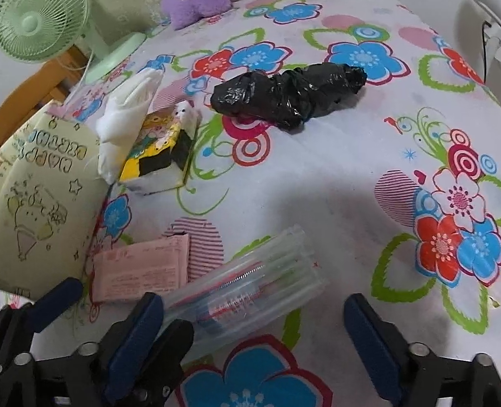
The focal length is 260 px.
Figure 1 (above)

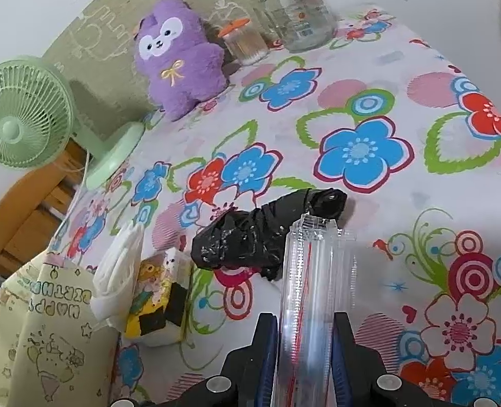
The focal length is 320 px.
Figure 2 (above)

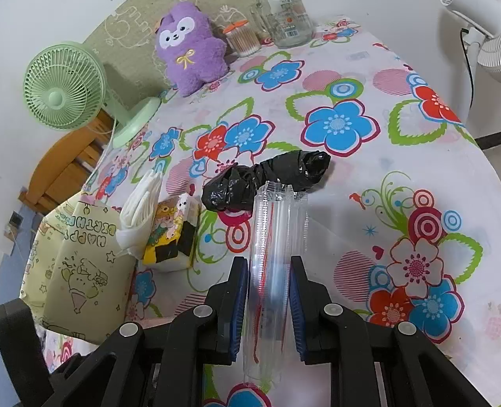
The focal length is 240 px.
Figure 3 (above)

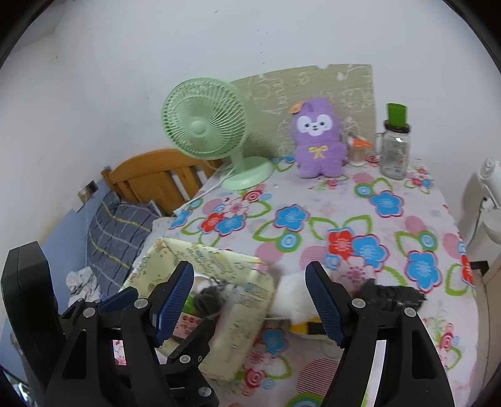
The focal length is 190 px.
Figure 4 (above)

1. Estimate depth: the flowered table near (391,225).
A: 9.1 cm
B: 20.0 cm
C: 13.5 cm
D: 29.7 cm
D
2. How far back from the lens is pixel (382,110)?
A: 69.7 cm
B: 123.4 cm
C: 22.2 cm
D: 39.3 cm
D
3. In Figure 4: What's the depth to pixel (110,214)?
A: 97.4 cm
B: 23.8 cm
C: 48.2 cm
A
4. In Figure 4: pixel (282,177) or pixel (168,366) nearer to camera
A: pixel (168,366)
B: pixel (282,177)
A
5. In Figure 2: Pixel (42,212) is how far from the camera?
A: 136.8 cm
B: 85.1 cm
B
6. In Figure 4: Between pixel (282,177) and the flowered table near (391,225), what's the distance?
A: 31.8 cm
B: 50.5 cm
A
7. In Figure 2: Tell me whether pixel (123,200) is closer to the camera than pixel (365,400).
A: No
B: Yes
A
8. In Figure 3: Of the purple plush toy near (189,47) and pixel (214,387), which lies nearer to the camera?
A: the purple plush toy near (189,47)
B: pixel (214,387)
B
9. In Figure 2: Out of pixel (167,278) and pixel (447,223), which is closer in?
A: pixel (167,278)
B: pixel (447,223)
B
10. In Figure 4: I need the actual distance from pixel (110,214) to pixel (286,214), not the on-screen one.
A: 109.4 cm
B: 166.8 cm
A
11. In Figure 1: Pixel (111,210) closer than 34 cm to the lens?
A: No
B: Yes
B
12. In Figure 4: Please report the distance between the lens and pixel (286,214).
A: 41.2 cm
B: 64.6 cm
A
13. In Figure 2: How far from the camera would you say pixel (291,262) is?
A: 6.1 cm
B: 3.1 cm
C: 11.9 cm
C
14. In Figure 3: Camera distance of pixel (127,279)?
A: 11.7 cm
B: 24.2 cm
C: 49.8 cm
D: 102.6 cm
B
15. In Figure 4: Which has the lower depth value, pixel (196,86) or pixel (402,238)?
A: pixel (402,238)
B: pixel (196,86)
A
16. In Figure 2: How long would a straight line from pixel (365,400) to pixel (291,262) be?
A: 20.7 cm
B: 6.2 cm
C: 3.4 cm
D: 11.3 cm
B
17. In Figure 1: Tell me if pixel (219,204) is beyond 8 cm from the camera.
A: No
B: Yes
B
